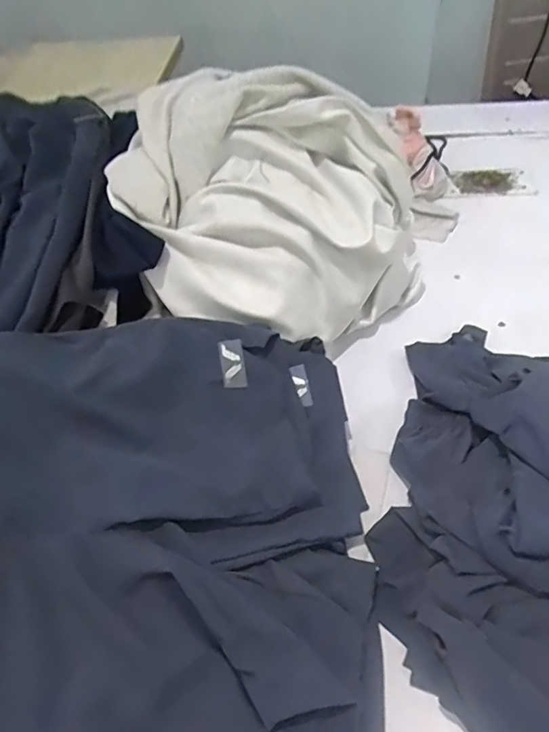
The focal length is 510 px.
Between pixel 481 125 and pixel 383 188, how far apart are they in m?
0.548

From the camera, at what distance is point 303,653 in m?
0.443

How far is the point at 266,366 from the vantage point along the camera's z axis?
1.960 ft

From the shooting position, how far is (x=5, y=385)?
0.532 meters

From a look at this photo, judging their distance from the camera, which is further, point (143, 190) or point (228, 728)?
point (143, 190)

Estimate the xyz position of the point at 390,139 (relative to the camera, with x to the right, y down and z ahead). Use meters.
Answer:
(0.145, -0.284, 0.638)

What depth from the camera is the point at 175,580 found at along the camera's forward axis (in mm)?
448

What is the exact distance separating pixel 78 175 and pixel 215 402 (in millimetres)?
397

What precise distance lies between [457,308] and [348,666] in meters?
0.493

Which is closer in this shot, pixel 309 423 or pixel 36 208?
pixel 309 423

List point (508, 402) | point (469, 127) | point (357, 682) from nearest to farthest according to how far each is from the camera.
point (357, 682), point (508, 402), point (469, 127)

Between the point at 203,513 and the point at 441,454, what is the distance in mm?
264

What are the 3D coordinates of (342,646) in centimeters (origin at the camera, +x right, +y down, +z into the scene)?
(6.2, 25.5, 46.2)

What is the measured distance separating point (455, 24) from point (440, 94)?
0.634 ft

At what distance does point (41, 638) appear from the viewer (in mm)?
408

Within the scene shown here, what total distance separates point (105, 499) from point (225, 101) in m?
0.460

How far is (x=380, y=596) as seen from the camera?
505mm

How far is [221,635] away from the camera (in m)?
0.437

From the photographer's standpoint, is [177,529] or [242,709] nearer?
[242,709]

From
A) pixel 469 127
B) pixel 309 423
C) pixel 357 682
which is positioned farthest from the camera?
pixel 469 127

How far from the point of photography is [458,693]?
0.439 metres

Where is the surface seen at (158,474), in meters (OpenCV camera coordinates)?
(-0.112, 0.104, 0.489)

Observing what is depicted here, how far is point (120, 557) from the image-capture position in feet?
1.460
